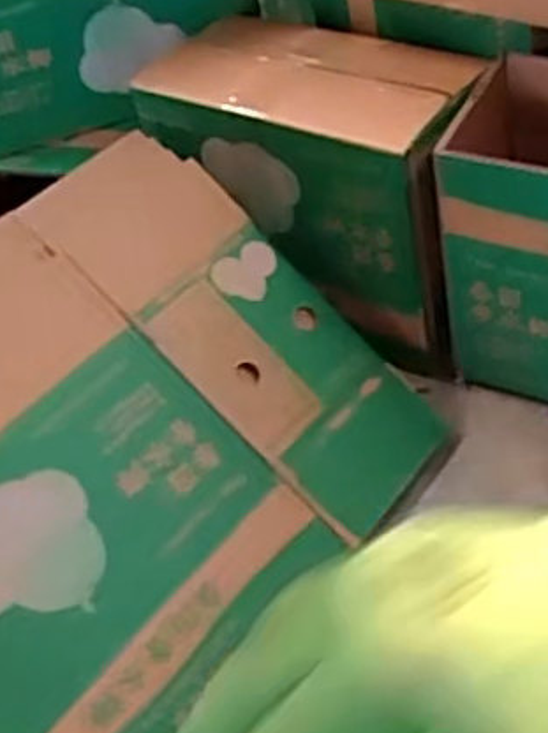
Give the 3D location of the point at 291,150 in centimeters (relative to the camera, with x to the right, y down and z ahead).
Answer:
(1.3, -15.9, 77.9)

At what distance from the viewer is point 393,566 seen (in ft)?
1.06

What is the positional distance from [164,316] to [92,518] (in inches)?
5.73

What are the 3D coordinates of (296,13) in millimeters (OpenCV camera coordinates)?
(23, -365, 1081)

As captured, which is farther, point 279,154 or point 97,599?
point 279,154

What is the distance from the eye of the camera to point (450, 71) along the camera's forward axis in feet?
2.56

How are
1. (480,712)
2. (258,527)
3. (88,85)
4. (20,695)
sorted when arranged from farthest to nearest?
(88,85)
(258,527)
(20,695)
(480,712)

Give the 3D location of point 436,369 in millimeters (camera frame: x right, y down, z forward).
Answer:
(128, 2, 838)

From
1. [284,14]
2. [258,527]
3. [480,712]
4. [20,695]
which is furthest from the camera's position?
[284,14]

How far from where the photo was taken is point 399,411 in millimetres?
784

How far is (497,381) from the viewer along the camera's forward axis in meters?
0.82

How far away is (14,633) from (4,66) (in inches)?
18.76

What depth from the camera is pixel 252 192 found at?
83.7 centimetres

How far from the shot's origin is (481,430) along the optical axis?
2.657ft

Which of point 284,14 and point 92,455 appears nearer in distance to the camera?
point 92,455

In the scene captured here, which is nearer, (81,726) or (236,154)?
(81,726)

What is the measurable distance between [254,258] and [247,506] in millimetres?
182

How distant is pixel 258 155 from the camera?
0.80m

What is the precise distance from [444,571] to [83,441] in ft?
1.38

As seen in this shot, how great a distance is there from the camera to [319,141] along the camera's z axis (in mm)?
757

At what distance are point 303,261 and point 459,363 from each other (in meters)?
0.15

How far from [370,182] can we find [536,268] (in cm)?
13.3

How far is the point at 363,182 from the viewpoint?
75.5cm
